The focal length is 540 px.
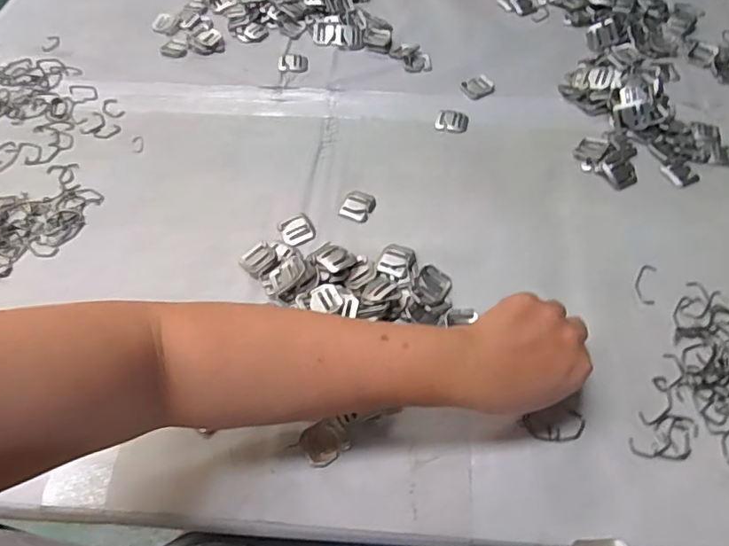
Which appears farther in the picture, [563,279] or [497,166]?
[497,166]

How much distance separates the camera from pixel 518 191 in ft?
1.790

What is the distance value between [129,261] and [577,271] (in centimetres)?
41.4

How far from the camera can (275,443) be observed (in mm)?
418

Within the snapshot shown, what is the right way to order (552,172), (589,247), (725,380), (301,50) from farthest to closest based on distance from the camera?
(301,50), (552,172), (589,247), (725,380)

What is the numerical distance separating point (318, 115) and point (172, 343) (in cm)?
37.4

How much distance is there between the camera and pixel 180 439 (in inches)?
16.83

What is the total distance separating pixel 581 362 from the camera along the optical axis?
36.1 centimetres

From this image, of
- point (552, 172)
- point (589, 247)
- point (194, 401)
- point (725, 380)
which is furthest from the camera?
point (552, 172)

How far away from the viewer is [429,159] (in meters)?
0.578

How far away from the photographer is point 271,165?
0.584 m

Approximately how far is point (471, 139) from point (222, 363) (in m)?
0.391

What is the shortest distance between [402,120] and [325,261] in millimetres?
223

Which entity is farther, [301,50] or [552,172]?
[301,50]

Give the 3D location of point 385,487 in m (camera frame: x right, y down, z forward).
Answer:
(0.015, 0.156, 0.396)

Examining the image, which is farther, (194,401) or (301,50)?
(301,50)

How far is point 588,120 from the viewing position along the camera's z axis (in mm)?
605

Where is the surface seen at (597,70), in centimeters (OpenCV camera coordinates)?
(27.3, -23.8, 62.4)

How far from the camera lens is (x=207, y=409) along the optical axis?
33.9 centimetres

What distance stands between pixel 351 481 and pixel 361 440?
0.031m

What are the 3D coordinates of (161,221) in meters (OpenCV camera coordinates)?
(-0.201, -0.052, 0.549)

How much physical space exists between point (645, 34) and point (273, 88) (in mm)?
480

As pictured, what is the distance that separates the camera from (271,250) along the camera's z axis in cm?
50.9
